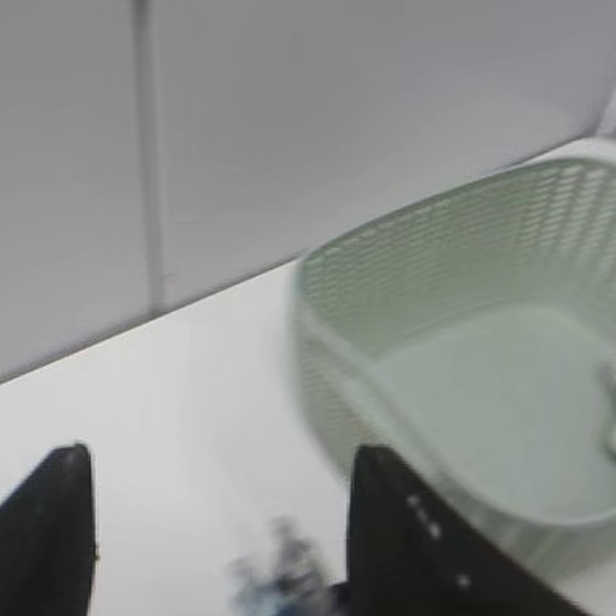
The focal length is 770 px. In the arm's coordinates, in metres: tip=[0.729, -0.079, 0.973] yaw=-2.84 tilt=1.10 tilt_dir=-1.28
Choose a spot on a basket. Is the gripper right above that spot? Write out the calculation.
Basket: at (406, 325)
Where the gripper would land: below the picture
Error right in the picture ≈ 0.113 m
Error up in the picture ≈ 0.212 m
Picture right, in the arm's axes = (cos(yaw), sin(yaw)) = (cos(-2.84), sin(-2.84)) = (-0.955, -0.297)
Picture up, in the arm's axes = (-sin(yaw), cos(yaw)) = (0.297, -0.955)
Move = error right * picture right + error up * picture up = 0.113 * (-0.955, -0.297) + 0.212 * (0.297, -0.955) = (-0.045, -0.236) m
Goal = tip + move = (0.729, -0.079) + (-0.045, -0.236) = (0.684, -0.315) m
Length of the move = sqrt((-0.045)^2 + (-0.236)^2) = 0.240 m
Lined up (within 0.02 m)? 0.240 >= 0.02, so no
